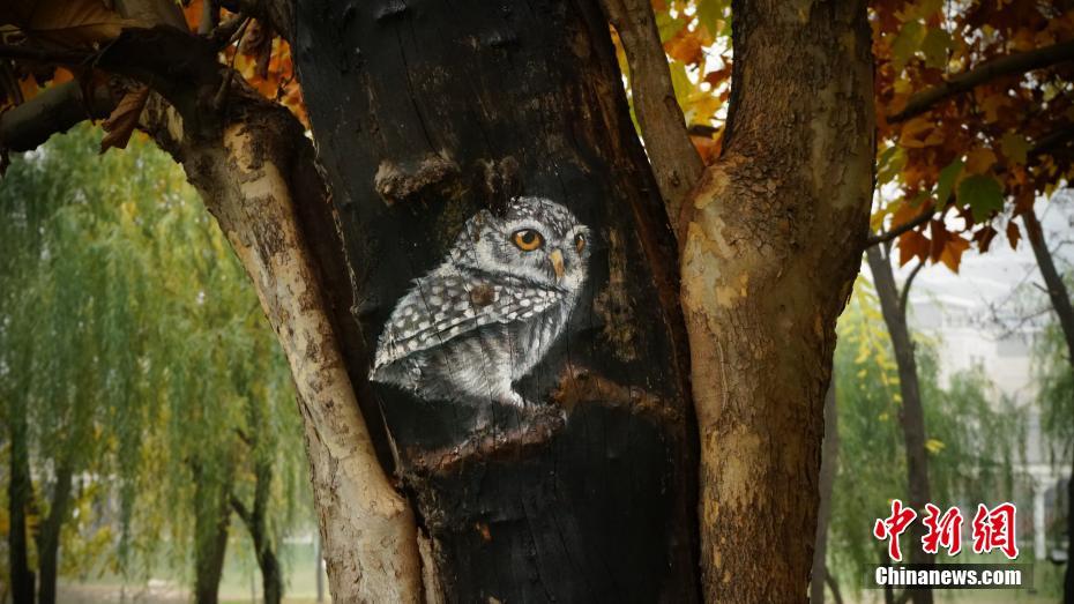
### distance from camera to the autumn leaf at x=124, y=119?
It's about 1.53 m away.

